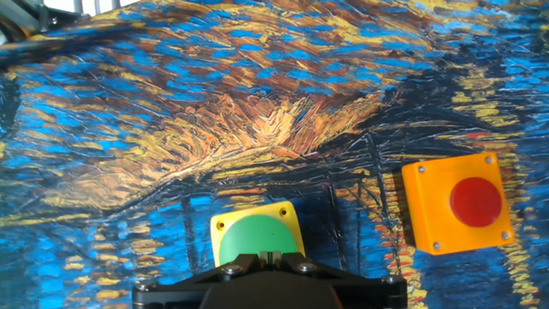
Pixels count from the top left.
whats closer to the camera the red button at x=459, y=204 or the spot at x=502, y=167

red button at x=459, y=204

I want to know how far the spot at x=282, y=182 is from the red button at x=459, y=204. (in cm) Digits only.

16.2

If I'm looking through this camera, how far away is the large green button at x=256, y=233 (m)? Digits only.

0.296

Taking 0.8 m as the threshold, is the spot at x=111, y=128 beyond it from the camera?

No

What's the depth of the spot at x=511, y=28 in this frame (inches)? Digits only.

16.3

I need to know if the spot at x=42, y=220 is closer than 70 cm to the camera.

Yes

